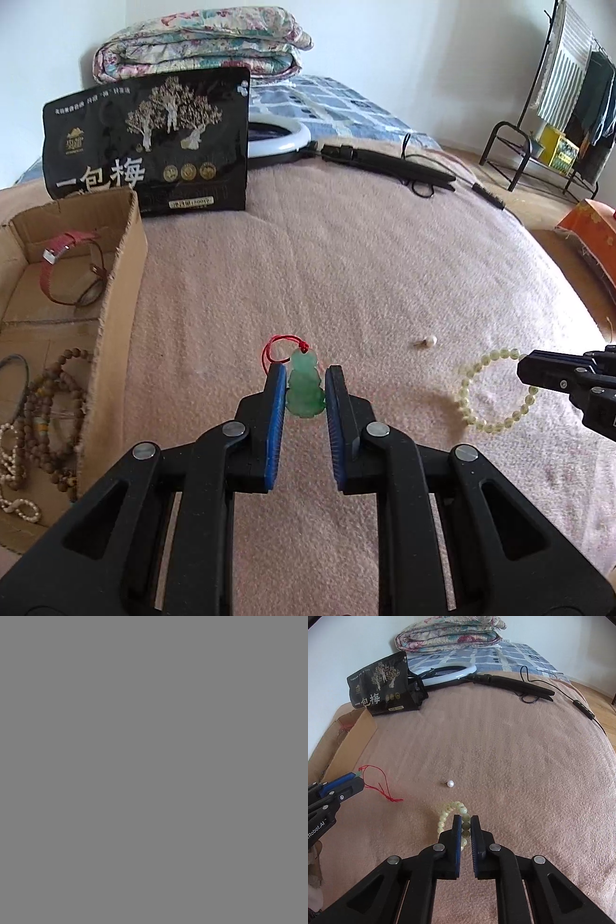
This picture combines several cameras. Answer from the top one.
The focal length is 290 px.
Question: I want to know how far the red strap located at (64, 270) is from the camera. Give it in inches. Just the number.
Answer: 8.0

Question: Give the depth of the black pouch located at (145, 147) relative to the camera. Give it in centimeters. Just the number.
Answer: 22.0

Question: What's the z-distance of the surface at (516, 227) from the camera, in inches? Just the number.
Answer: 14.8

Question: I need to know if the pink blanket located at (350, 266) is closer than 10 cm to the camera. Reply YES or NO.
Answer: NO.

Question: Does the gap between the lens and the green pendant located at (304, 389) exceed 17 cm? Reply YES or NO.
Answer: NO.

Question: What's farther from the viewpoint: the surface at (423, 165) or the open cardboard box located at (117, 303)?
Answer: surface at (423, 165)

